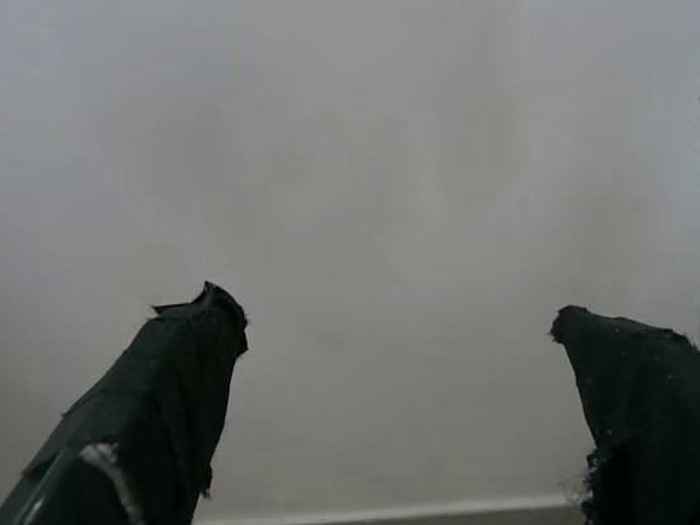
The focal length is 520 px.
1. How far off is the spot at pixel (x=480, y=516) from whoever took this picture? Measure in inches. A rough figure will do. Just the number.
32
2. Say the depth of the spot at pixel (x=673, y=404). Measure in inches. A rough figure will do. Just the number.
3
3. What's the camera depth reading for the spot at pixel (x=220, y=381)? Measure in inches. A rough figure will do. Just the number.
4
4. Distance of the spot at pixel (x=392, y=521) from the lens? Measure in inches. A rough figure will do. Just the number.
32
5. Estimate the camera's range to the spot at pixel (x=357, y=26). Measure in inches. A rough figure will do. Just the number.
16
6. What's the z-distance of the spot at pixel (x=440, y=128) from the camera? Measure in inches. A rough figure will do. Just the number.
18
7. How far from the spot at pixel (x=220, y=381) is the spot at pixel (x=695, y=414)? Measure in inches. A rough figure will do. Just the number.
3
